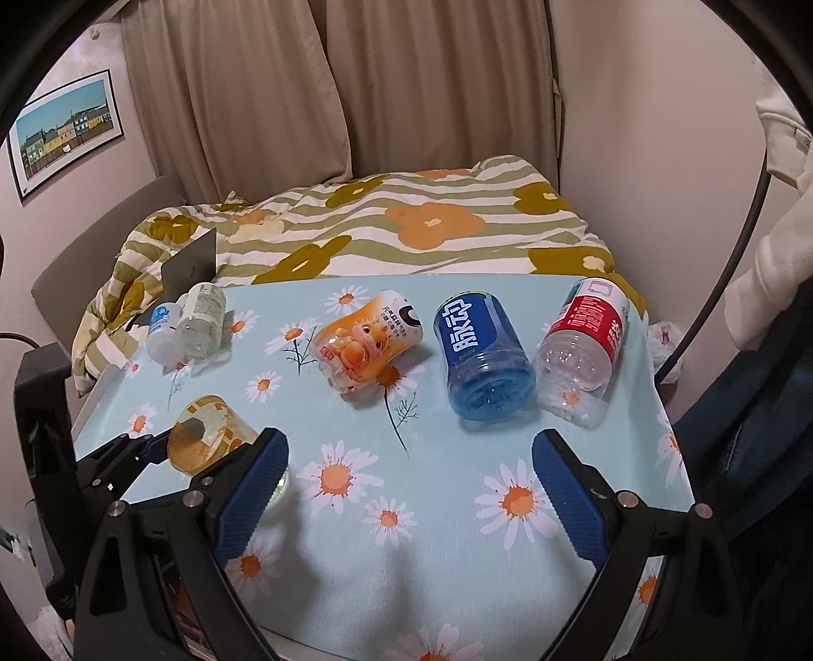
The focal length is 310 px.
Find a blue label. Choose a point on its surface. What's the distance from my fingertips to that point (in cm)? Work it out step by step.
Where the fingertips would meet: pixel (409, 432), depth ≈ 12.9 cm
Blue label: pixel (464, 324), depth ≈ 22.9 cm
Forward = object depth − fingertip depth = 22.9 − 12.9 = 10.0 cm
Right of the fingertips ≈ 4.1 cm
Down from the fingertips ≈ -5.3 cm
Total distance = √(forward² + right² + down²) = √(10.0² + 4.1² + (-5.3)²) = 12.0 cm
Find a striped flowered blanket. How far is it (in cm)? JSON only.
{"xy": [495, 216], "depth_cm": 84.2}
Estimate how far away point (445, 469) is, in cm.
21.5
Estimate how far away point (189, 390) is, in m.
0.30
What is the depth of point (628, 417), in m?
0.21
